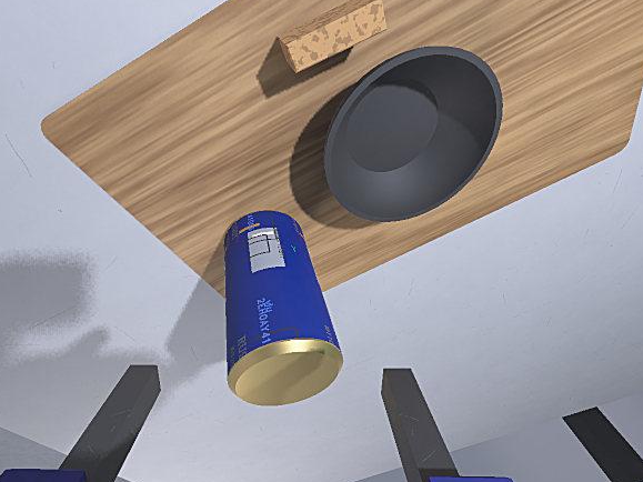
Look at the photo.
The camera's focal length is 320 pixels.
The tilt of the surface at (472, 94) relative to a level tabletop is 60°.
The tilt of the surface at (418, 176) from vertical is 41°.
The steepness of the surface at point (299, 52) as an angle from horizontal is 0°.
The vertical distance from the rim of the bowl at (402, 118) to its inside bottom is 1.3 inches.
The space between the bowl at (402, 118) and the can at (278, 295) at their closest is 1.6 inches.
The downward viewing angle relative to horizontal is 46°.
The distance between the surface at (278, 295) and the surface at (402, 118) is 5.8 inches.
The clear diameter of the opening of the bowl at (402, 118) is 4.3 inches.
